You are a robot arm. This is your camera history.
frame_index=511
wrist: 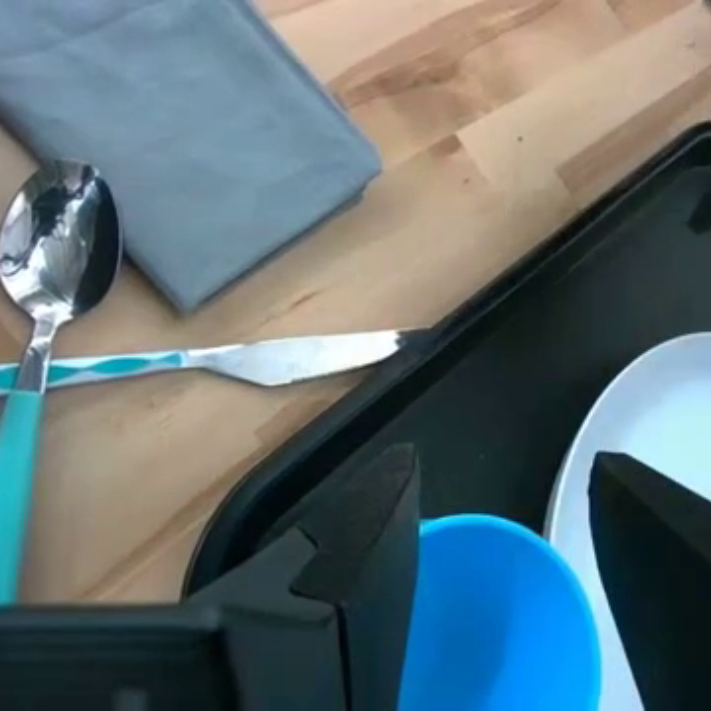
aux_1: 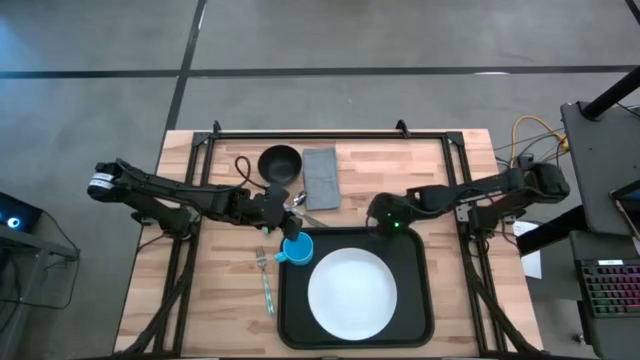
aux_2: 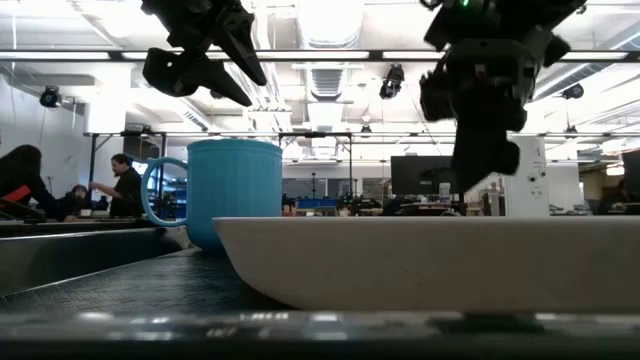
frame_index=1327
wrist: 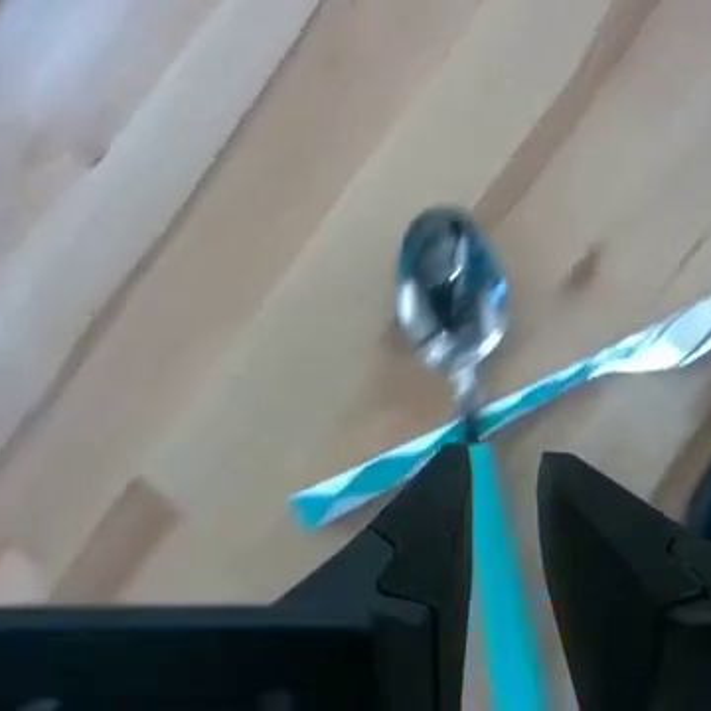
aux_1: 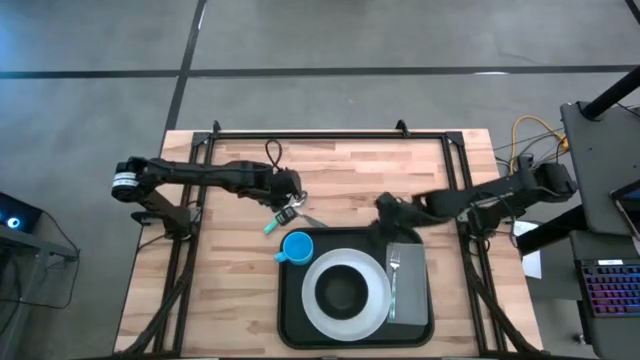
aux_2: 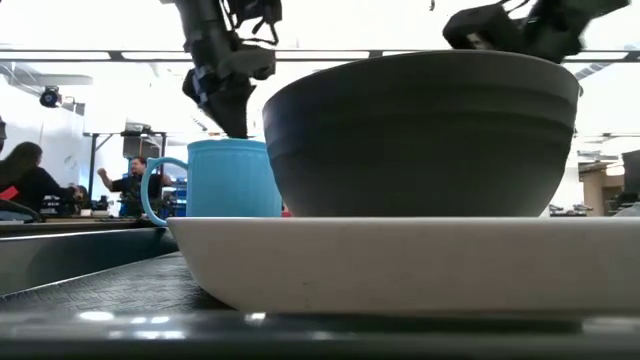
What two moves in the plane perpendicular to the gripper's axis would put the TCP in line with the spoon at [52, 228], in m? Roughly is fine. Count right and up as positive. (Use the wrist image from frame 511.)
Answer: (-0.15, +0.02)
